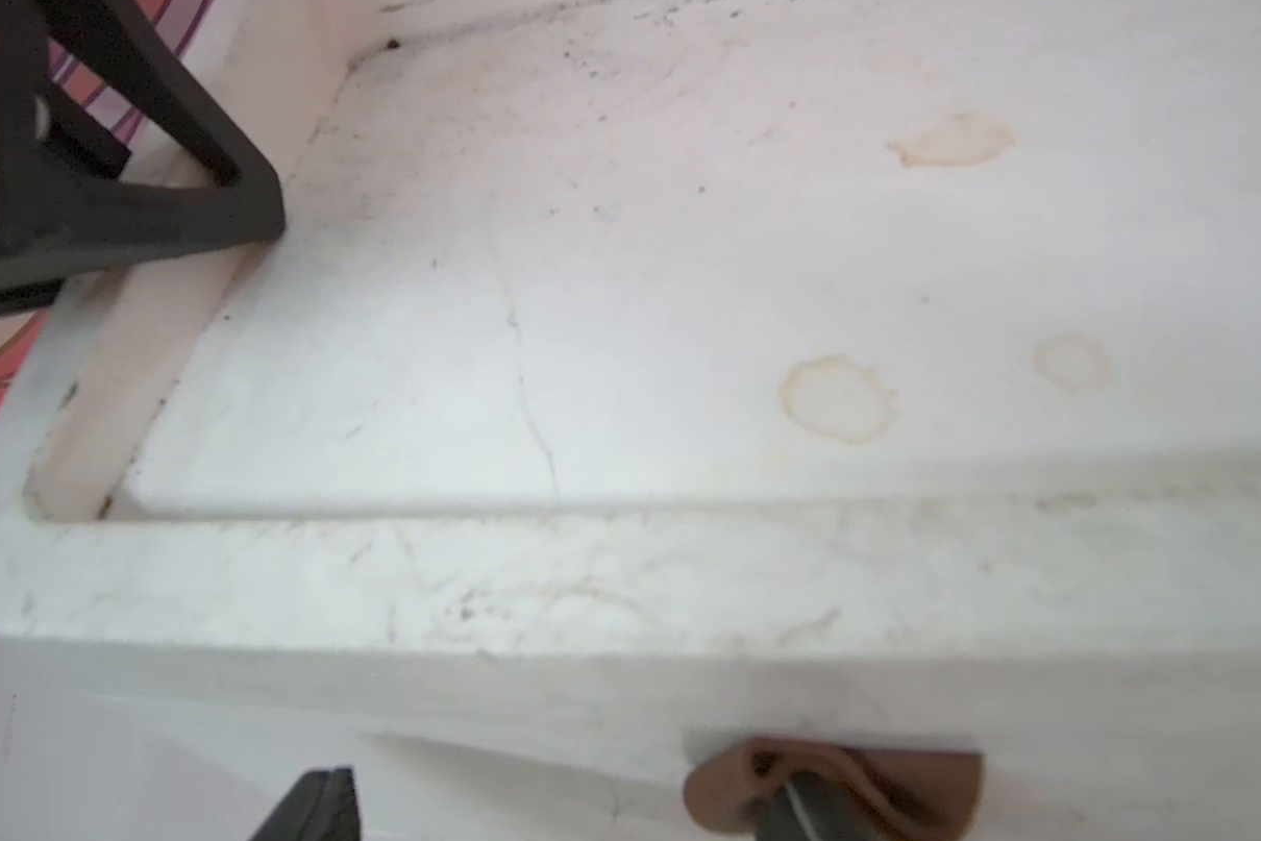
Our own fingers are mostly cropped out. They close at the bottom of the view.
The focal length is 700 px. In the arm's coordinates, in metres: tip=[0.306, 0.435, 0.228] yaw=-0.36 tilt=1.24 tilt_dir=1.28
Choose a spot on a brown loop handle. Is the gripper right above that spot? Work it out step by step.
Brown loop handle: pixel (903, 801)
Going straight down, the gripper lands at: (580, 812)
Error right in the image ≈ 0.040 m
Error up in the image ≈ -0.002 m
Image right, in the arm's axes = (cos(yaw), sin(yaw)) = (cos(-0.36), sin(-0.36)) = (0.936, -0.352)
Image up, in the arm's axes = (-sin(yaw), cos(yaw)) = (0.352, 0.936)
Move = error right · image right + error up · image up = 0.040 · (0.936, -0.352) + (-0.002) · (0.352, 0.936) = (0.037, -0.016) m
Target = tip + move = (0.306, 0.435) + (0.037, -0.016) = (0.343, 0.419) m
Distance to move = √(0.037² + (-0.016)²) = 0.040 m
Lined up (within 0.02 m)? 0.040 ≥ 0.02, so no
